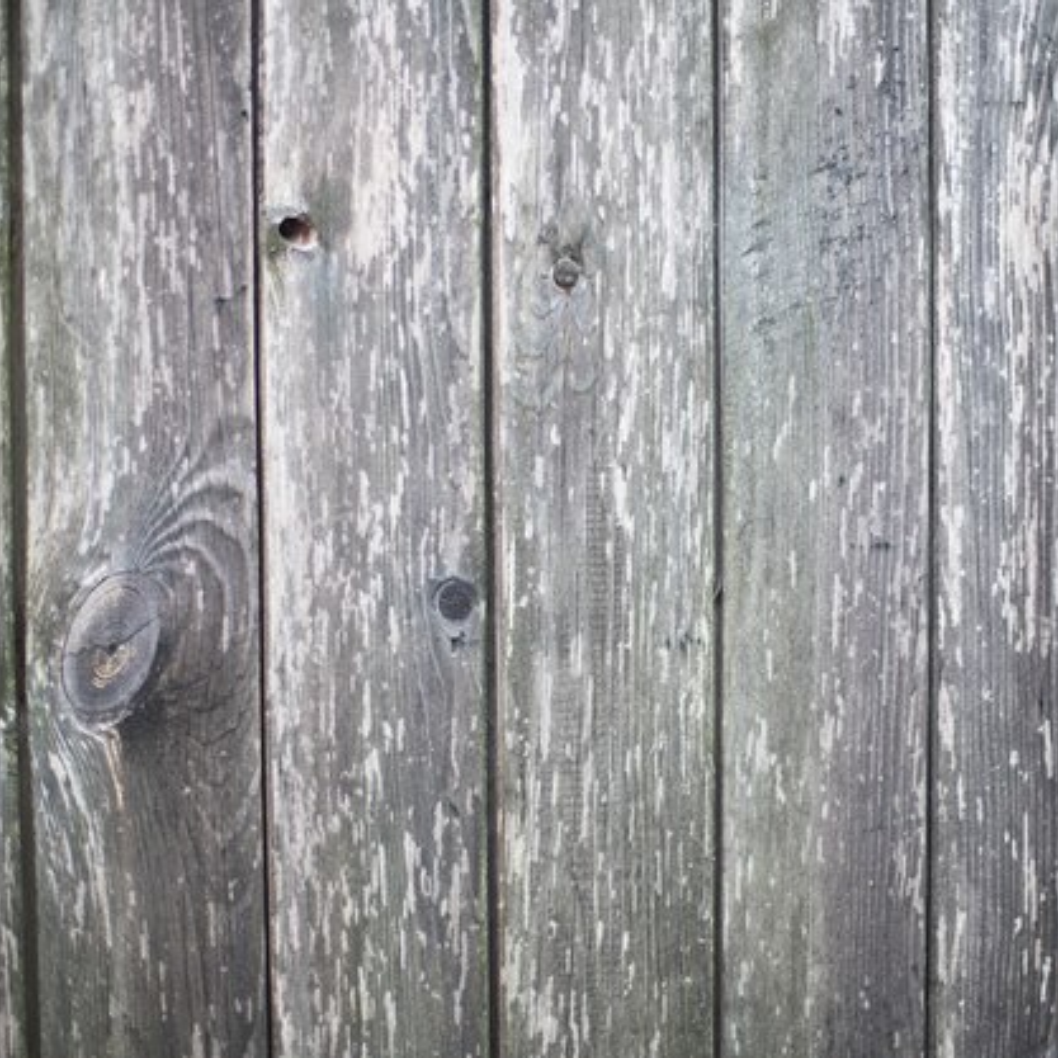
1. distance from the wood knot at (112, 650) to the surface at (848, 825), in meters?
0.320 meters
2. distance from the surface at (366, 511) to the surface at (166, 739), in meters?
0.128 meters
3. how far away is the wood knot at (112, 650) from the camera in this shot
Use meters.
0.699 meters
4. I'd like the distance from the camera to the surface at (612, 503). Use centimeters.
69.9 centimeters
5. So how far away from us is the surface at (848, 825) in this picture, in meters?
0.710 meters
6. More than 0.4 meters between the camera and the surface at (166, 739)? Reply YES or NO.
YES
